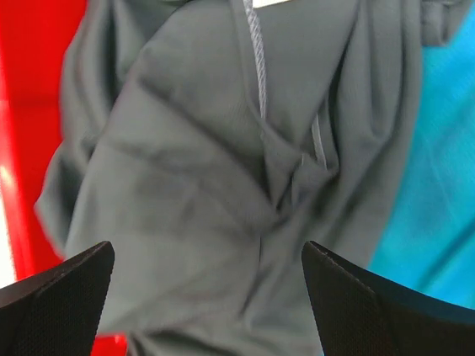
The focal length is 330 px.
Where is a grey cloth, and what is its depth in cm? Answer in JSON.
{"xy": [237, 134], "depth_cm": 16.4}
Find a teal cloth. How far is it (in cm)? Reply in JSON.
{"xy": [427, 252], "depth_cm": 18.2}
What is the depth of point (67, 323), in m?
0.101
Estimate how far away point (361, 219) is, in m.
0.180
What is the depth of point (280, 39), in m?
0.149
